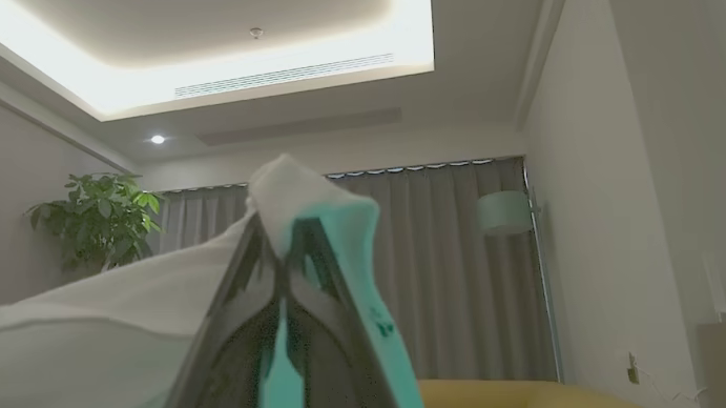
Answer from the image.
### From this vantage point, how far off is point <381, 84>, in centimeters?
Roughly 322.4 centimeters.

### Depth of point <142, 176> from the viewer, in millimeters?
Roughly 3922 millimeters.

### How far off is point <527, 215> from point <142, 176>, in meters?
Roughly 2.801 meters.

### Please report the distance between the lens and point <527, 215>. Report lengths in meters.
Roughly 3.067 meters.

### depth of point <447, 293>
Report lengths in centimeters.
Roughly 345.6 centimeters.

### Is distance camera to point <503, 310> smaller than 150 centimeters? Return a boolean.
False

